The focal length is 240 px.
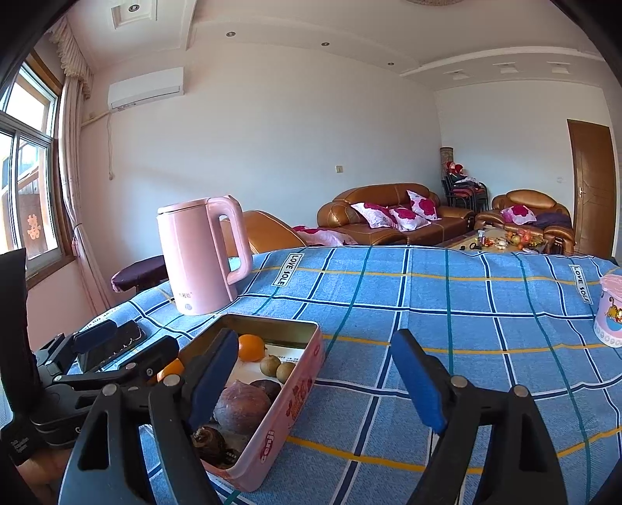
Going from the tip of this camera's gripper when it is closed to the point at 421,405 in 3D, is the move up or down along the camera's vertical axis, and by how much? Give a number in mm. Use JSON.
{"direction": "down", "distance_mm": 18}

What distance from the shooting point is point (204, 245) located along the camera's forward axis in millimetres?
404

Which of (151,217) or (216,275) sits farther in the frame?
(151,217)

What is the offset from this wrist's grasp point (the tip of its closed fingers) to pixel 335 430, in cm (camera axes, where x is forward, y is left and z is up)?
(4.9, -1.8, -11.1)

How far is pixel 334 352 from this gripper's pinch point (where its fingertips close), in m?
0.17

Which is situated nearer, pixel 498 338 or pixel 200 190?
pixel 498 338

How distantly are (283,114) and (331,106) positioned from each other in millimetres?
669

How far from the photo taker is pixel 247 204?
2.30m

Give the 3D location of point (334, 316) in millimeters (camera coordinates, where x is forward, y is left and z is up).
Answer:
(361, -31, -75)

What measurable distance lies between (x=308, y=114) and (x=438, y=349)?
2.83 meters

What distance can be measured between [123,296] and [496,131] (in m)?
5.50

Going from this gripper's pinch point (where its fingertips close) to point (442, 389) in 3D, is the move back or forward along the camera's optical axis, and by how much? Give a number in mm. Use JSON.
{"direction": "back", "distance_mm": 59}

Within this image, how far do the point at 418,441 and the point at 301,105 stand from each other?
2.96 metres

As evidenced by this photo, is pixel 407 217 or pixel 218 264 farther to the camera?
pixel 407 217

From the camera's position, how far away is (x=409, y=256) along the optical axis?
426 millimetres

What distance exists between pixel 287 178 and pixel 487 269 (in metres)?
2.39

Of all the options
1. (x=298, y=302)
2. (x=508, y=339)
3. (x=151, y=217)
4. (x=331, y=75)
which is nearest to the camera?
(x=508, y=339)

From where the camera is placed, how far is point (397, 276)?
0.40 m

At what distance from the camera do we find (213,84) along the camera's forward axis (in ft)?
5.79

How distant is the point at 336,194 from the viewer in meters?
2.79

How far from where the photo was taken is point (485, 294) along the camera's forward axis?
315 millimetres

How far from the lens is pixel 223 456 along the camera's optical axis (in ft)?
0.49

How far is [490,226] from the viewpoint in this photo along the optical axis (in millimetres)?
2329

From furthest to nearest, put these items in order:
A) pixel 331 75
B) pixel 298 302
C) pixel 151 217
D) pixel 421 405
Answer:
pixel 331 75 > pixel 151 217 > pixel 298 302 > pixel 421 405

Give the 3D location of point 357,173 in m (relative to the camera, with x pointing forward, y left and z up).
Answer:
(2.862, -0.558, 1.209)

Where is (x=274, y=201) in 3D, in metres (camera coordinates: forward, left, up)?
(2.432, 0.418, 0.695)

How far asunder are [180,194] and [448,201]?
12.705 feet
